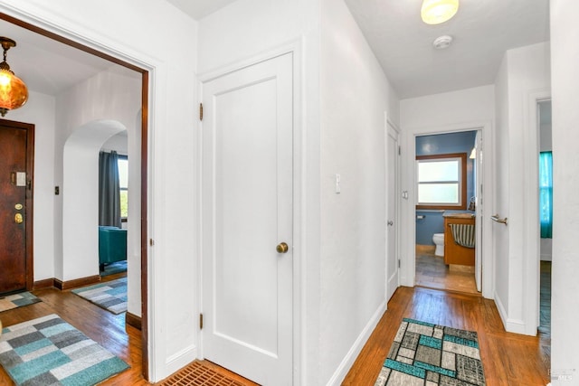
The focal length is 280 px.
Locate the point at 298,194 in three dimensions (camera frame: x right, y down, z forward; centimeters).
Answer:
(5, 1, 161)

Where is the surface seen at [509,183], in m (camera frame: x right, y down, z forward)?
(1.98, -0.09, 2.52)

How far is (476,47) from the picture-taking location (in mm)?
2502

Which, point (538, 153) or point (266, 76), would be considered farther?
point (538, 153)

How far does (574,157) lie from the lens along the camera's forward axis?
1.24 m

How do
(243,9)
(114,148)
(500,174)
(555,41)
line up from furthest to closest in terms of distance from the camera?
(114,148), (500,174), (243,9), (555,41)

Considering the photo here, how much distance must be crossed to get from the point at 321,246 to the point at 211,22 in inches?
69.0

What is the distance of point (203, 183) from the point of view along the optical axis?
6.73 ft

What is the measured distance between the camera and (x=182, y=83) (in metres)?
2.01

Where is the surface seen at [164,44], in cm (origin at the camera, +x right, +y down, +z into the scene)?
(-84, -100, 189)

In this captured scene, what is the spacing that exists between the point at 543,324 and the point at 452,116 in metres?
2.37

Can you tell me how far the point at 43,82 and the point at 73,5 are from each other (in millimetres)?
2650

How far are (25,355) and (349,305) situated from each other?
247 cm

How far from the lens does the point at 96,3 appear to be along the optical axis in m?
1.55

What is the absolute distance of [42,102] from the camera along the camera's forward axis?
147 inches

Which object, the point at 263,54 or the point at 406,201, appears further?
the point at 406,201

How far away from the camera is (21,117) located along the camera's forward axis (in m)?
3.55

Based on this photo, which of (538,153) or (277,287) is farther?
(538,153)

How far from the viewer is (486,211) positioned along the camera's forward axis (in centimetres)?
330

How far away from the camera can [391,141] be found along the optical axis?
3.33 metres

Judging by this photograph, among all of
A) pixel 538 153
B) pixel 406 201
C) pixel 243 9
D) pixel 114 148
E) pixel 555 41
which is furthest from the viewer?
pixel 114 148

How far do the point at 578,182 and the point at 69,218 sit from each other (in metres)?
4.80

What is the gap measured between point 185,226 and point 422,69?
9.04 ft
